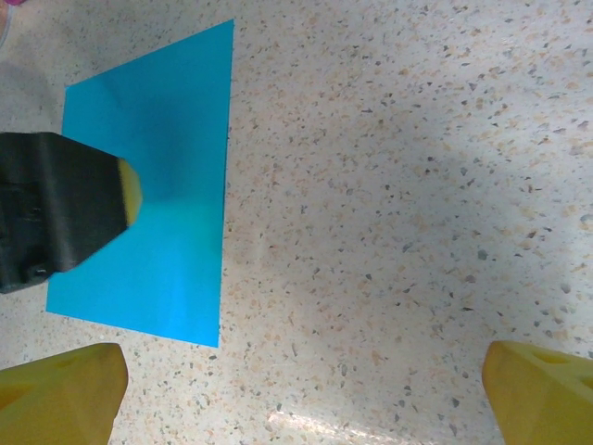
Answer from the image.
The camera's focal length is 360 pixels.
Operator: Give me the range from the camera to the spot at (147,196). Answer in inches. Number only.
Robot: 10
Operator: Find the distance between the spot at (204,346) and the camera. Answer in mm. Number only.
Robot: 207
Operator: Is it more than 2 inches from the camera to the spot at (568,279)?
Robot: yes
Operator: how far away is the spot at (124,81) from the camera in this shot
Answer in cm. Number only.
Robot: 27
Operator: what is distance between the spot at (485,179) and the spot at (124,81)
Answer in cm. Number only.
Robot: 26
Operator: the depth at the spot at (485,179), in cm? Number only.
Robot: 14
